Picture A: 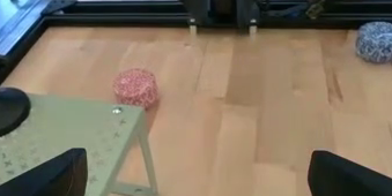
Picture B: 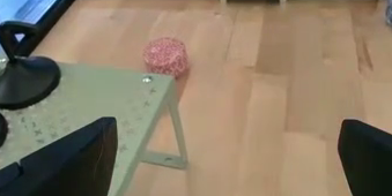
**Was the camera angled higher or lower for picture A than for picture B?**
higher

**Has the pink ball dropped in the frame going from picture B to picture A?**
yes

